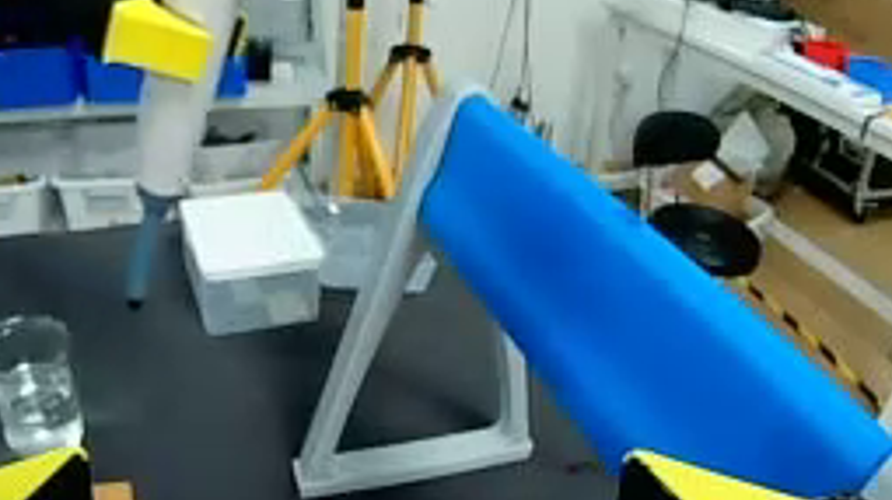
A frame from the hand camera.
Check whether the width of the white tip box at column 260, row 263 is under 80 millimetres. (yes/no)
no

